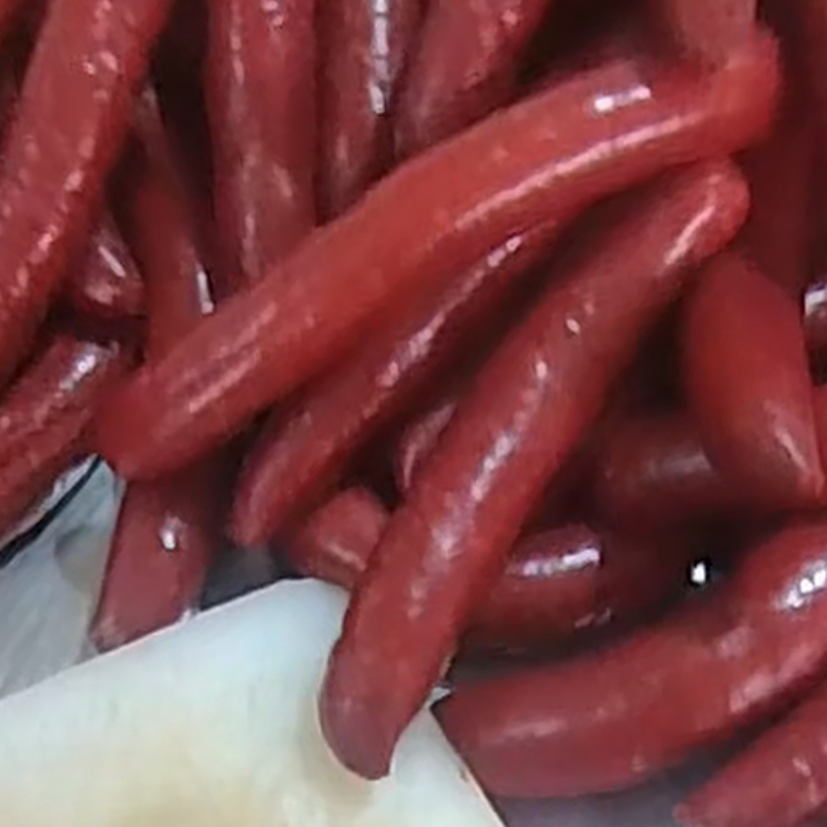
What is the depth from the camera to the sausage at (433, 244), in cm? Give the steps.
Edge pixels: (104, 426), (774, 46)
Real size parallel to the image plane ≈ 23.7 cm
Size in the image = √((774 − 104)² + (426 − 46)²) = 770 px
Focal length ≈ 1370 px
Depth = focal length × real size ÷ size in the image = 1370 × 23.7 ÷ 770 = 42.2 cm
